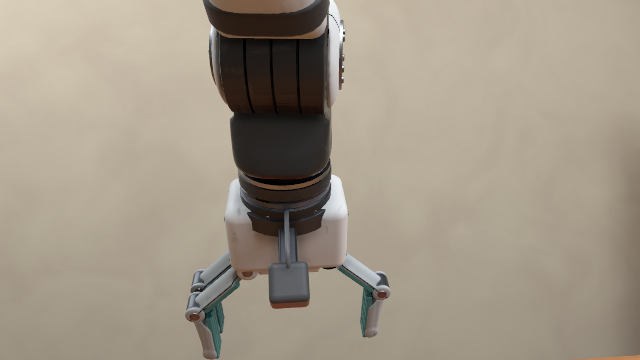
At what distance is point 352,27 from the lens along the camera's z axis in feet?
6.114

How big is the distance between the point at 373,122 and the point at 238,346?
101.4 cm

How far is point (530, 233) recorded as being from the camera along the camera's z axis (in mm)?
1933

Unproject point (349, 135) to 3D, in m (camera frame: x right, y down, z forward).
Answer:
(0.114, -0.172, 1.876)

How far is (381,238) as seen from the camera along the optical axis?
189.7 centimetres

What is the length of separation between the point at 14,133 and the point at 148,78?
20.97 inches

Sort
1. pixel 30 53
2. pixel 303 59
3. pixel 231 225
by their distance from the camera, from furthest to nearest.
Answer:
pixel 30 53 > pixel 231 225 > pixel 303 59

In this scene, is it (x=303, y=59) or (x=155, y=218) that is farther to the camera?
(x=155, y=218)

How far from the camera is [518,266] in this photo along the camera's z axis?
1.935m

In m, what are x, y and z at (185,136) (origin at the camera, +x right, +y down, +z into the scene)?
(-0.510, -0.165, 1.837)

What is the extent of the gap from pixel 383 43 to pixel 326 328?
1131 millimetres

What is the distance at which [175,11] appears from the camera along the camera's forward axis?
1821 millimetres

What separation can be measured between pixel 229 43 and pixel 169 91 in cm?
167.7

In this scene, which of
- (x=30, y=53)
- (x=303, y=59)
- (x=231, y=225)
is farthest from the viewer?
(x=30, y=53)

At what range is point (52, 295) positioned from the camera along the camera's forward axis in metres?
1.825

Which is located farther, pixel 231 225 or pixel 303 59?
pixel 231 225

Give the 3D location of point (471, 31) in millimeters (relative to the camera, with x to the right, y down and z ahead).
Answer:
(592, -581, 1893)

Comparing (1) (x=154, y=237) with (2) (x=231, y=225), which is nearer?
(2) (x=231, y=225)

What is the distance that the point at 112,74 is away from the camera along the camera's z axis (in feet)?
5.950

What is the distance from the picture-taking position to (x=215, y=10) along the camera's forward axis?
0.221m

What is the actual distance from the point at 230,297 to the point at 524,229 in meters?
1.190

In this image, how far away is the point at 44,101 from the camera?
5.910ft

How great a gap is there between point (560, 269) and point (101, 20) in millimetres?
2025
